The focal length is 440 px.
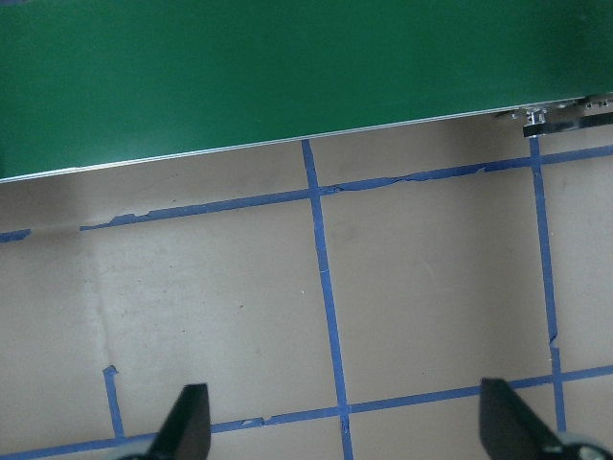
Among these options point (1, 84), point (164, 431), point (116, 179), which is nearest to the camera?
point (164, 431)

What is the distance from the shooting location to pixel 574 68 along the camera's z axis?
0.395m

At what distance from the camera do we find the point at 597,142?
47.1 cm

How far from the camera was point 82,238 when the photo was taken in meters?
0.467

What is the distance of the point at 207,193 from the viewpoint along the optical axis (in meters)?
0.466

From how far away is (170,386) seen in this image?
18.91 inches

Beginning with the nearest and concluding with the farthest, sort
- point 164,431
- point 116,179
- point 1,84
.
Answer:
point 164,431 → point 1,84 → point 116,179

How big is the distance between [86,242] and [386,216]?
1.044 ft

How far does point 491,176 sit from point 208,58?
1.013 ft

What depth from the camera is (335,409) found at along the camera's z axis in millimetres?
486

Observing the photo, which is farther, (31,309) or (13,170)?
(31,309)

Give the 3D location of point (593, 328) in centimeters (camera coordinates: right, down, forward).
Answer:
(31.1, 10.9, 48.5)

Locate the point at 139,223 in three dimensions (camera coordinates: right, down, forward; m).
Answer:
(-0.180, -0.006, 0.467)

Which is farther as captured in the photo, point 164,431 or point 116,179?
point 116,179

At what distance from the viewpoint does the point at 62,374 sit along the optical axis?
47.7 cm

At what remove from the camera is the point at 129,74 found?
15.20 inches

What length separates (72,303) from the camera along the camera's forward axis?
1.547 feet

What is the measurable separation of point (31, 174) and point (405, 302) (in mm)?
382

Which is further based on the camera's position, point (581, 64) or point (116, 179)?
point (116, 179)

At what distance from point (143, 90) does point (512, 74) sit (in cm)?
32.7

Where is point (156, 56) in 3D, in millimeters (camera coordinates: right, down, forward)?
(-134, -151, 386)

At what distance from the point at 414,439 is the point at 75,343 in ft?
1.259

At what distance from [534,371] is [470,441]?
0.345 ft
